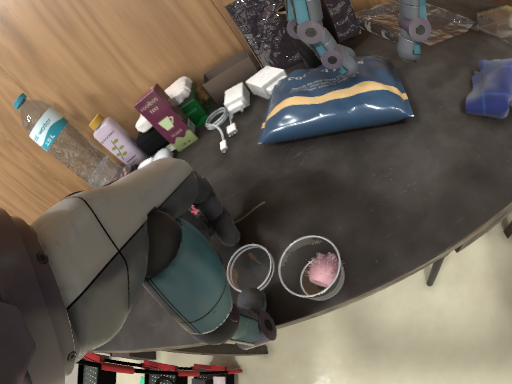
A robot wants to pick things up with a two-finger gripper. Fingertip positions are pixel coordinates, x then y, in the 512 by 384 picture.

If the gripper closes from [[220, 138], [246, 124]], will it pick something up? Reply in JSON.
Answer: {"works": true}

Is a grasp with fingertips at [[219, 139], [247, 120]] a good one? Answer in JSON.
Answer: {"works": true}

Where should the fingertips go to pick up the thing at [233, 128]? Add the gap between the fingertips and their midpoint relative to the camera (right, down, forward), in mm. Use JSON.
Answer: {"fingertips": [[222, 137], [243, 125]], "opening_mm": 38, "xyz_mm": [-34, -90, 349]}

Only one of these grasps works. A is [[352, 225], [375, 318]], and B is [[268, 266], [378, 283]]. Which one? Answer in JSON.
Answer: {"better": "B", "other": "slips"}

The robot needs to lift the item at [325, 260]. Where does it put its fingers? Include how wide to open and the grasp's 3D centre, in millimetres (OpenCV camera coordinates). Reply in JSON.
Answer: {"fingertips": [[288, 306], [349, 243]], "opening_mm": 65, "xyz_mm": [46, 61, 164]}

